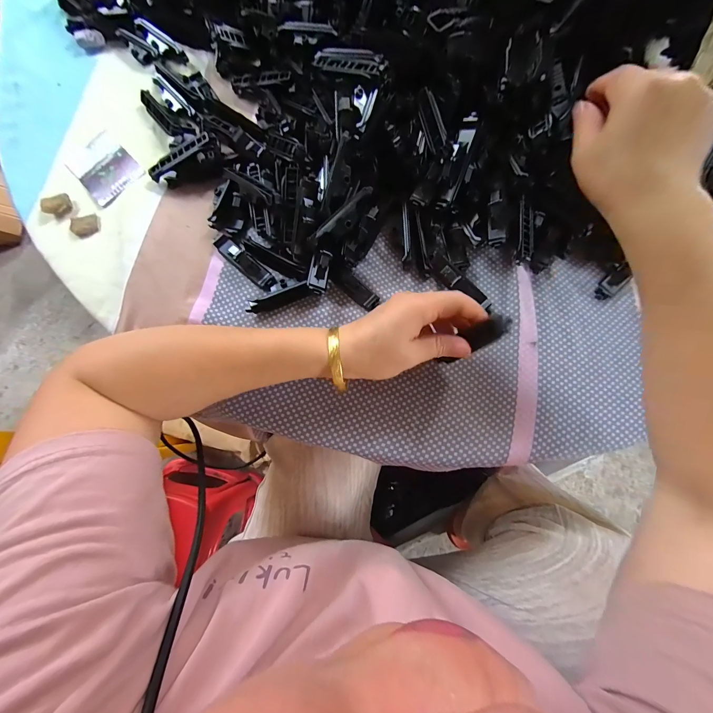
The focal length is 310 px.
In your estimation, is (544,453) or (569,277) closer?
(544,453)

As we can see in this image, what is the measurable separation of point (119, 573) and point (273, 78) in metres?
0.474

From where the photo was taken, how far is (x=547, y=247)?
0.313 metres

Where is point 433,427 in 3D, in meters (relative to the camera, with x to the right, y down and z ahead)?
(0.070, 0.065, 0.279)

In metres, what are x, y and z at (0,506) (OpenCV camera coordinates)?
(-0.198, 0.084, 0.171)

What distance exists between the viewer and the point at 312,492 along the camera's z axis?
0.335 metres

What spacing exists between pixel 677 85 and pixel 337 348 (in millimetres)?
269

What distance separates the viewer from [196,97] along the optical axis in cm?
35.5

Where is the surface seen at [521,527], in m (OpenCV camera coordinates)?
(0.196, 0.204, 0.364)

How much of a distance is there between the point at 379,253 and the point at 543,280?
0.169 m

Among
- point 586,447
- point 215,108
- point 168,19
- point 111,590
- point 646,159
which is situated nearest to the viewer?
point 111,590

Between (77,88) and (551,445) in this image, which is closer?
(551,445)

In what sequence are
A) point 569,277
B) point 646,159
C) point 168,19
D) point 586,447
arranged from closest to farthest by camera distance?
point 646,159 < point 586,447 < point 569,277 < point 168,19

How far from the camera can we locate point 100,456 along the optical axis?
0.200 metres

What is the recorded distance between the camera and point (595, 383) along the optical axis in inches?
11.35

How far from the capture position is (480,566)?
0.373m

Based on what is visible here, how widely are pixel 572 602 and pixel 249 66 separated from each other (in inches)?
26.70

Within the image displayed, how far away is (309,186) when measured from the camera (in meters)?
0.283

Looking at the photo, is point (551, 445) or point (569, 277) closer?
point (551, 445)

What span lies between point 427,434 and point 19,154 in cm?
55.0

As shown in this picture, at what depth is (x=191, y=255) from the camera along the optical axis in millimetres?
315

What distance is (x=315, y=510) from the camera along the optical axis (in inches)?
13.36

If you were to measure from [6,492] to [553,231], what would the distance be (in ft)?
1.534
